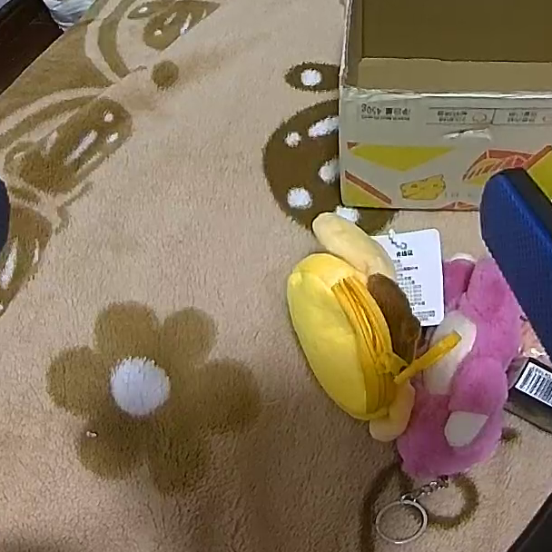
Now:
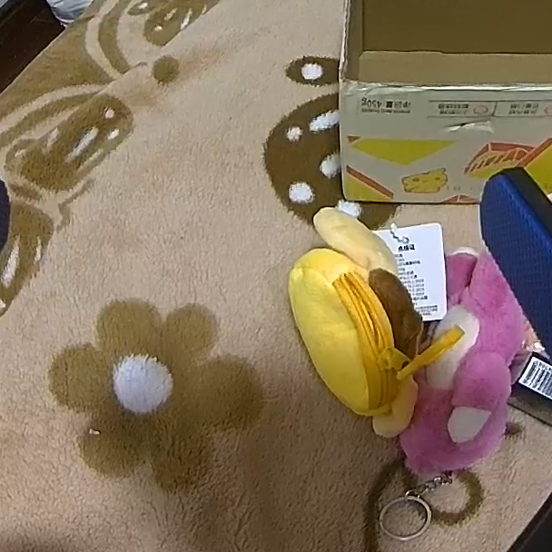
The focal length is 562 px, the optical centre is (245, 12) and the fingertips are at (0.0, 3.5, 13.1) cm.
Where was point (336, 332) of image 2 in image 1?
[334, 336]
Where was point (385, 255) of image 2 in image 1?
[383, 260]
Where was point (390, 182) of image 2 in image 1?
[389, 188]
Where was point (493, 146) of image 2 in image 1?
[491, 153]
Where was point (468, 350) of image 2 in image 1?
[465, 356]
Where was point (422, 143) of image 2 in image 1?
[421, 150]
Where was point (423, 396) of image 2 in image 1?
[420, 400]
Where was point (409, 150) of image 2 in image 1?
[408, 156]
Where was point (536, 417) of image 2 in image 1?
[532, 422]
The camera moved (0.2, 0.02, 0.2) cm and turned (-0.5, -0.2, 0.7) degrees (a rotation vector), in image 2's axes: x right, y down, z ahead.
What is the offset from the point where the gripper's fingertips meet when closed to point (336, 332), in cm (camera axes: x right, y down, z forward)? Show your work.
Same point in image 1: (334, 336)
Lens distortion: too large to triangulate
Estimated depth ≈ 20.5 cm
Right of the camera ≈ 3.8 cm
Down from the camera ≈ 13.4 cm
From the fingertips = (right, down, depth) − fingertips = (3.8, 13.4, 20.5) − (0.0, 3.5, 13.1) = (3.8, 9.9, 7.4) cm
Is that point where the fingertips would close? no
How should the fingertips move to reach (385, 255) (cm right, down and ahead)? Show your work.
Same point in image 1: (383, 260)
Lens distortion: too large to triangulate
Estimated depth ≈ 22.7 cm
Right of the camera ≈ 6.2 cm
Down from the camera ≈ 10.8 cm
From the fingertips = (right, down, depth) − fingertips = (6.2, 10.8, 22.7) − (0.0, 3.5, 13.1) = (6.2, 7.3, 9.6) cm
Is that point where the fingertips would close? no
